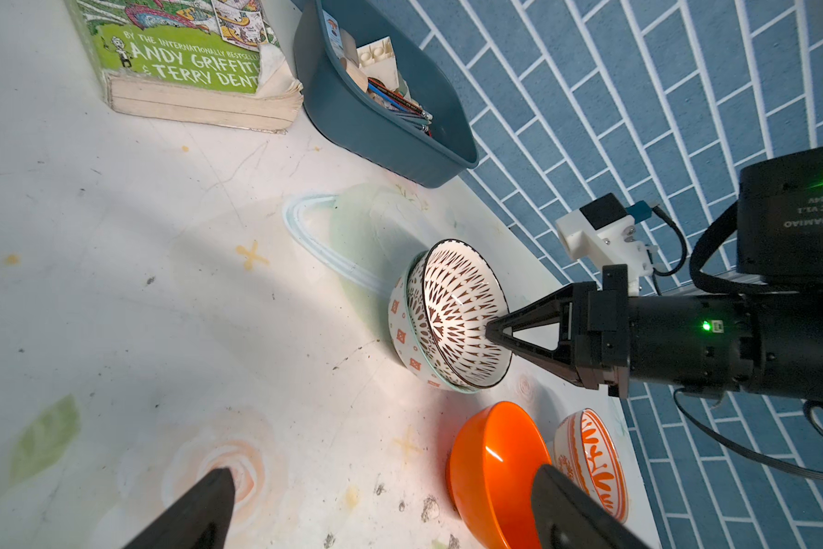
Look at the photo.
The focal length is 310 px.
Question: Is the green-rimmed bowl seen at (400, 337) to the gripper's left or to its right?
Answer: right

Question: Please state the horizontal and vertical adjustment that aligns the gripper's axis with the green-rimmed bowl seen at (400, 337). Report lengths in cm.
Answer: right 1.5 centimetres, down 4.8 centimetres

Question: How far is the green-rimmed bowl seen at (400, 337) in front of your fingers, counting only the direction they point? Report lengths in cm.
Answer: 13.8 centimetres

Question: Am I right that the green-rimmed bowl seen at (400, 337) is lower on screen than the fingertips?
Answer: no

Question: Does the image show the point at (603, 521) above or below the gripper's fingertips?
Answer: below

